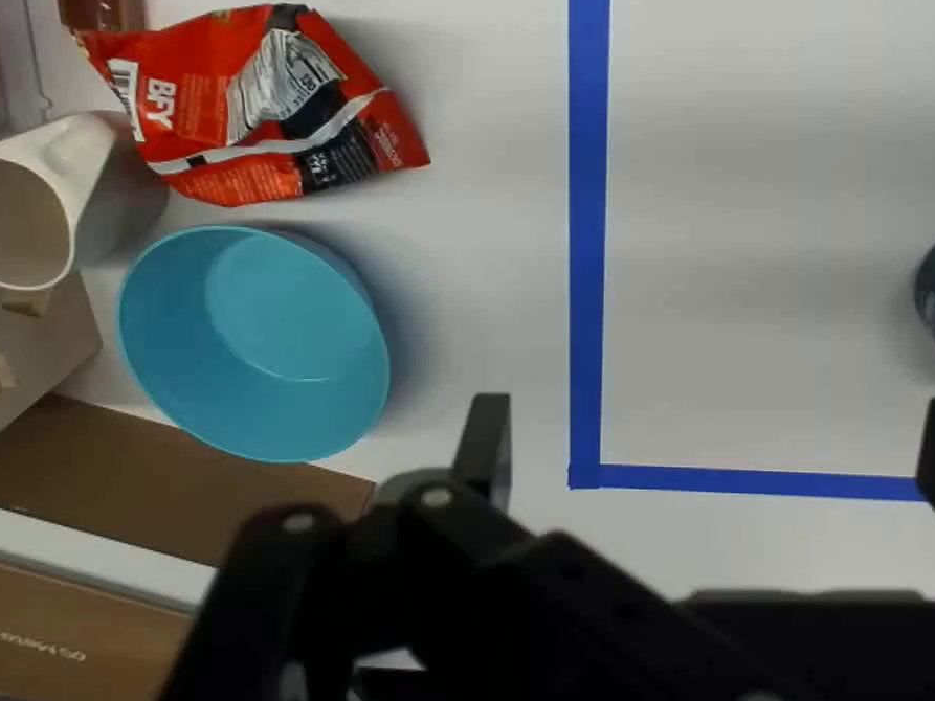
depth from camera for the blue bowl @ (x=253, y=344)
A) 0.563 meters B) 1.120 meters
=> A
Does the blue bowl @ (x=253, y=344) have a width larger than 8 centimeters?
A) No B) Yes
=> B
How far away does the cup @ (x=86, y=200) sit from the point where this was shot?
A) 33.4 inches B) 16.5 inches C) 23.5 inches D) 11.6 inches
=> B
